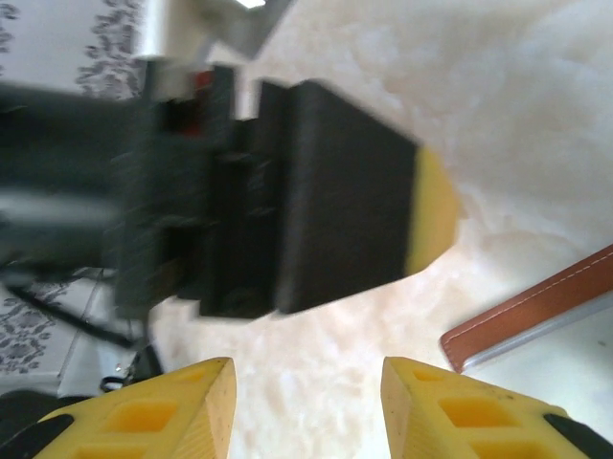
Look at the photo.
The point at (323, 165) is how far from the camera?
0.093 m

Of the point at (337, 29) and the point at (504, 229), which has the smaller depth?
the point at (504, 229)

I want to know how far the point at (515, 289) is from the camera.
0.157 m

